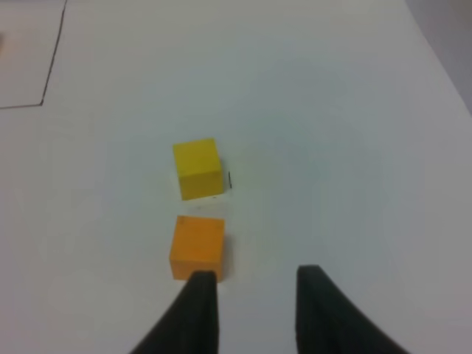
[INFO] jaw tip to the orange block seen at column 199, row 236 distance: 251 millimeters
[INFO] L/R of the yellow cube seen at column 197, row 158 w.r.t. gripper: left
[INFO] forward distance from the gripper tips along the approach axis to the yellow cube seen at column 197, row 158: 292 millimeters
